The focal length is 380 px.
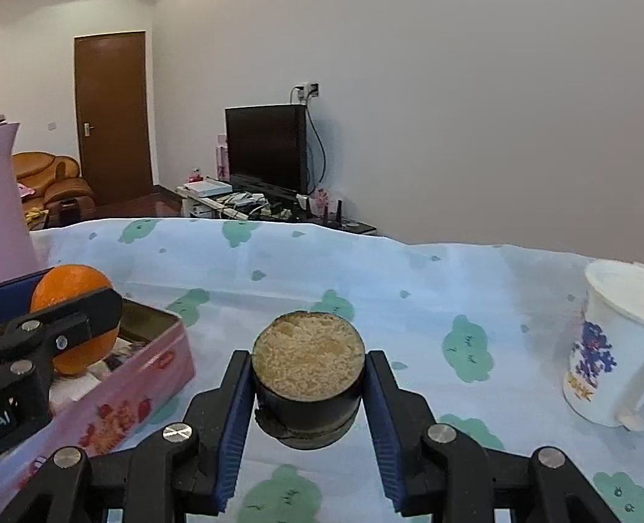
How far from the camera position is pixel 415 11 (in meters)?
1.19

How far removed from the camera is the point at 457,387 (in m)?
0.26

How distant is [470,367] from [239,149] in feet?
6.86

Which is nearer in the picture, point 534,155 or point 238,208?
point 534,155

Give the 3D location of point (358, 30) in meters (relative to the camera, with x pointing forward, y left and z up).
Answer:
(1.427, -0.172, 1.016)

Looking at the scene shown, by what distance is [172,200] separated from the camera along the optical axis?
3767 millimetres

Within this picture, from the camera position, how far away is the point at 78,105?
10.805 ft

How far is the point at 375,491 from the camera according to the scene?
176 mm

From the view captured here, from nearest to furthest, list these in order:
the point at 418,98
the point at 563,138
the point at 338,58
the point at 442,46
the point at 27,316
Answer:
the point at 27,316
the point at 563,138
the point at 442,46
the point at 418,98
the point at 338,58

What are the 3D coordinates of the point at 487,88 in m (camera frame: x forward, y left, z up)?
(1.094, -0.568, 0.589)

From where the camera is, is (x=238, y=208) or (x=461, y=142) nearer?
(x=461, y=142)

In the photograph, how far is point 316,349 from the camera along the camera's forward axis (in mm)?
114

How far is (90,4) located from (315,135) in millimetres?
3674

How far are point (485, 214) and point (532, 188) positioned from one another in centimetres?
20.6

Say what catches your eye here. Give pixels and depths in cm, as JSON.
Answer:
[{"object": "box", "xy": [143, 388], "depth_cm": 21.2}, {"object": "cloud-print tablecloth", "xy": [424, 284], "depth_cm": 33.0}]

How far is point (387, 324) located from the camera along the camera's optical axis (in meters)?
0.32

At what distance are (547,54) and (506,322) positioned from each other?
1070 mm

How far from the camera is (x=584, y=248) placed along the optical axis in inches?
38.27
